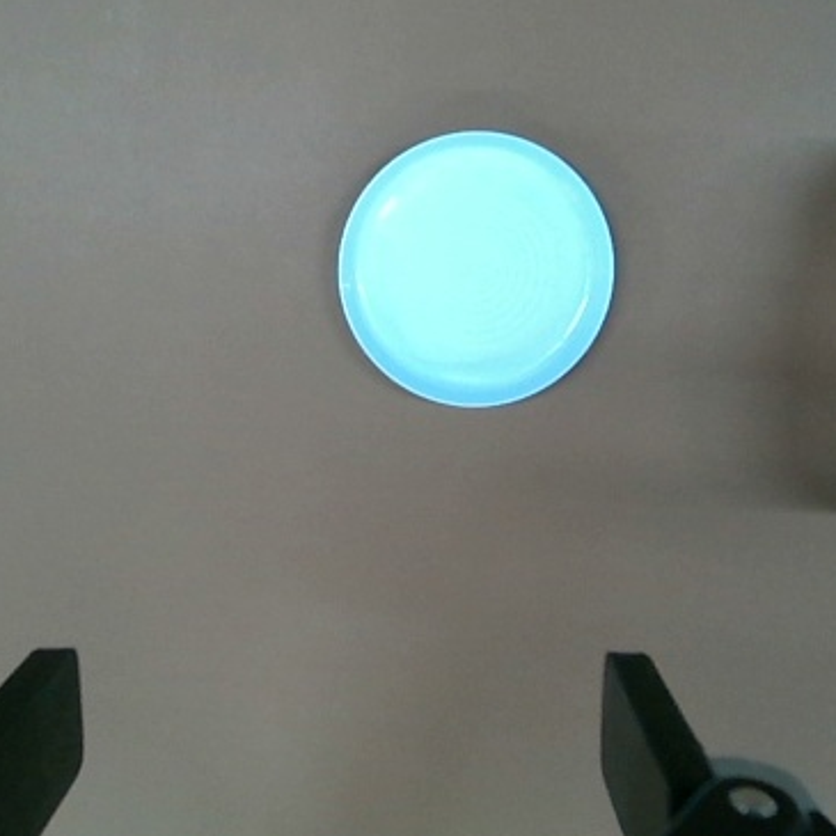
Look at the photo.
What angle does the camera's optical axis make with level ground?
~78°

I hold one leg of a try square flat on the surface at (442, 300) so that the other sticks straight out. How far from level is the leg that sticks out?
~89°

